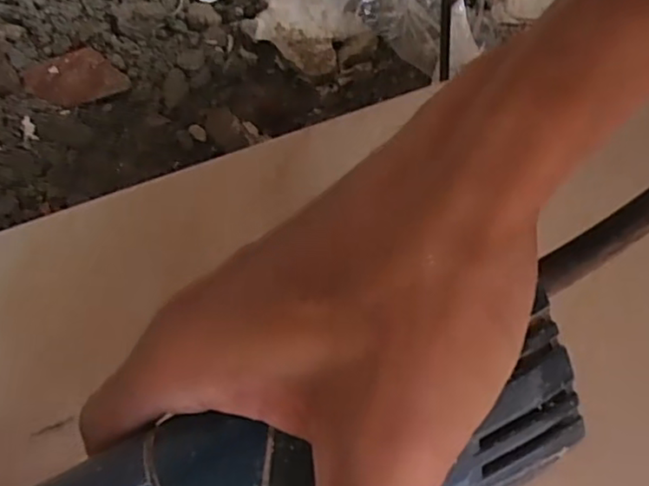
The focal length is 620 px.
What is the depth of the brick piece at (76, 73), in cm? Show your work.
Edge pixels: (29, 93), (114, 66)
Physical size ≈ 5.6 cm
Size in the image = √((114 - 29)² + (93 - 66)²) = 89 px
Depth = focal length × physical size / size in the image = 620 × 5.6 / 89 = 39.0 cm
